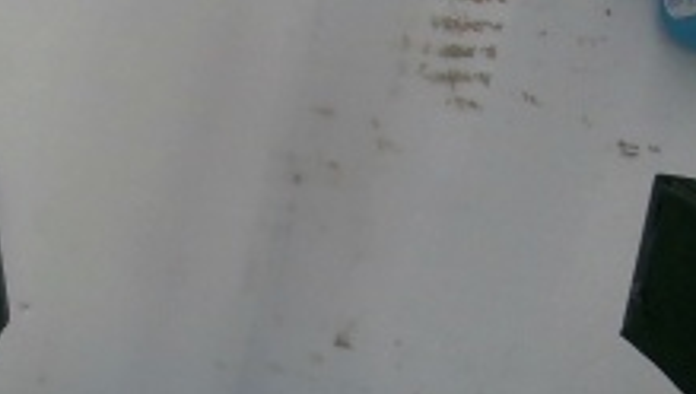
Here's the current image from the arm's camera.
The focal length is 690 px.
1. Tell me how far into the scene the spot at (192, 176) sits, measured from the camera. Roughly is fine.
31 cm from the camera.
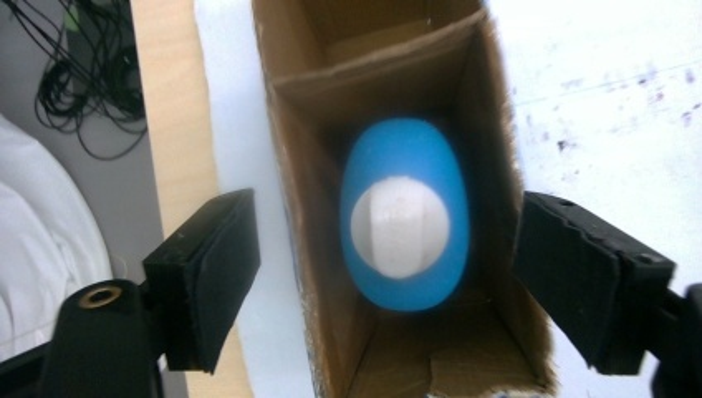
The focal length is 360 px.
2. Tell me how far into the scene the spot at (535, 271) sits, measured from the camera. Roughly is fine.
9 cm from the camera.
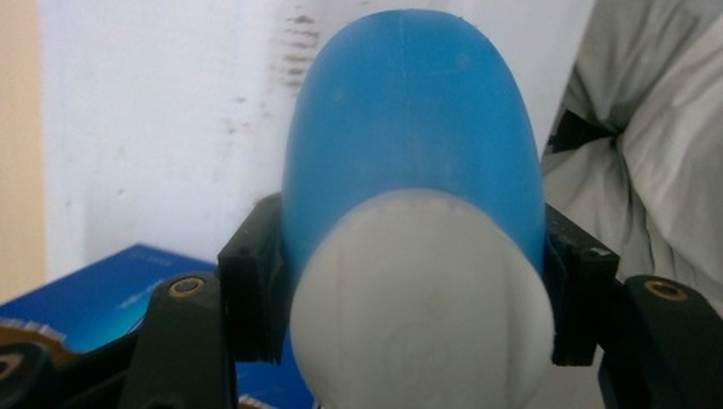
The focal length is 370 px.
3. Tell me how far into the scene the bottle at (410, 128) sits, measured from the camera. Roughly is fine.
7 cm from the camera.
